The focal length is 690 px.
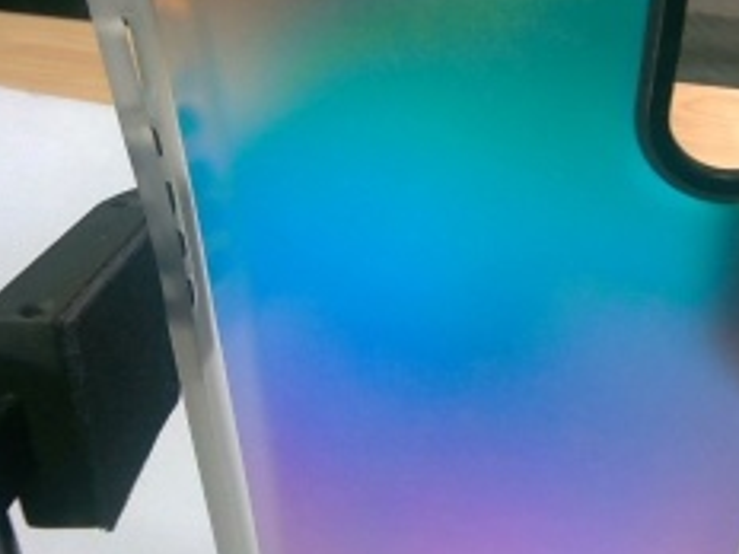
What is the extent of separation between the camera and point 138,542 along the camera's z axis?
0.275m

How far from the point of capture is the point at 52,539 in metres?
0.285

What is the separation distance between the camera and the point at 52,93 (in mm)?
505

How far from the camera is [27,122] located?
457mm

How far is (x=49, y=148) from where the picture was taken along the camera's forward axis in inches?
17.12

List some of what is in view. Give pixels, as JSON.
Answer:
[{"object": "iridescent phone case", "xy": [530, 249]}]

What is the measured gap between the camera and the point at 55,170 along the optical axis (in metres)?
0.421

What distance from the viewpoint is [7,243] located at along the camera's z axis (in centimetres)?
39.3
